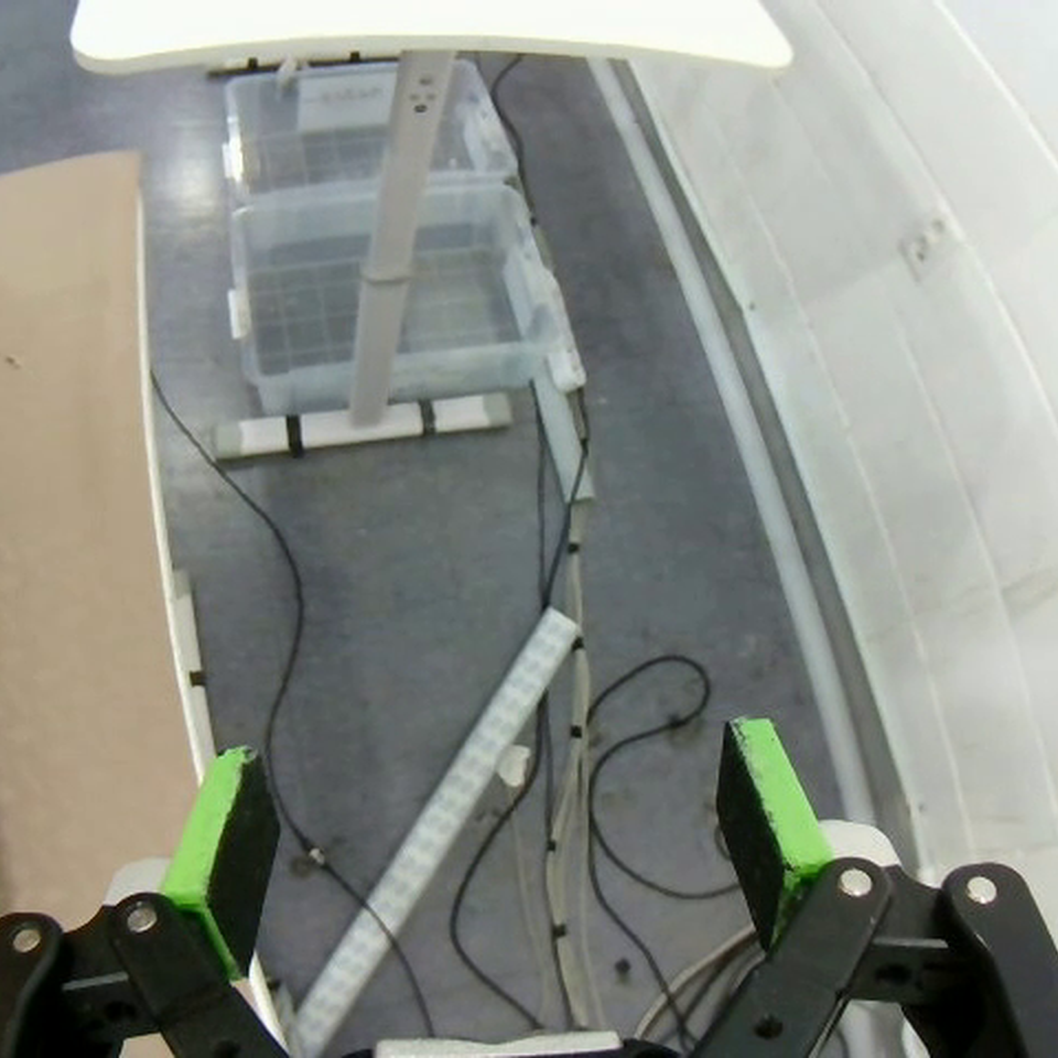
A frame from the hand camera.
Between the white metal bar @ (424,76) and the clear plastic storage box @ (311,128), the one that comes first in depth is the white metal bar.
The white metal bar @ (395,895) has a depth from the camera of 108.5 centimeters.
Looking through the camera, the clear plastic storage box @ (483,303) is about 147.3 centimeters away.
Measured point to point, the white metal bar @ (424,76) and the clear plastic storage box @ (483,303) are 86.1 centimeters apart.
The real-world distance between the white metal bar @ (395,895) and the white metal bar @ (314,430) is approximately 74.6 centimeters.
